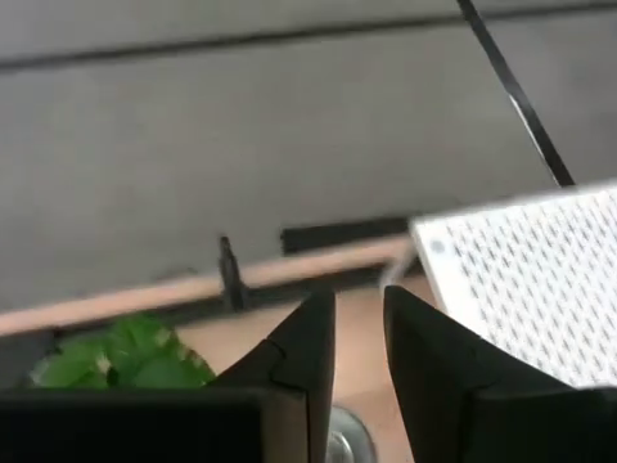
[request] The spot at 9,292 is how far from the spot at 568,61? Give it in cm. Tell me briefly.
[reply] The 3D distance between the spot at 568,61 and the spot at 9,292 comes to 251.6 centimeters.
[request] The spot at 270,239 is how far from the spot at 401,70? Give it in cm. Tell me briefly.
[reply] The 3D distance between the spot at 401,70 and the spot at 270,239 comes to 105.0 centimeters.
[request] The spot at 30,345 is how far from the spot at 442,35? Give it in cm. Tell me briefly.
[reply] The 3D distance between the spot at 442,35 and the spot at 30,345 comes to 214.9 centimeters.
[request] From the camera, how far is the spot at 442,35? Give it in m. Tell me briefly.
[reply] The spot at 442,35 is at a depth of 2.013 meters.
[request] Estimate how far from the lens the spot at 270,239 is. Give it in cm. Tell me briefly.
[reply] The range from the camera to the spot at 270,239 is 135.3 centimeters.
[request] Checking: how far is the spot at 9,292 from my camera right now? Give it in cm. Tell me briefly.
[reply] The camera is separated from the spot at 9,292 by 117.2 centimeters.
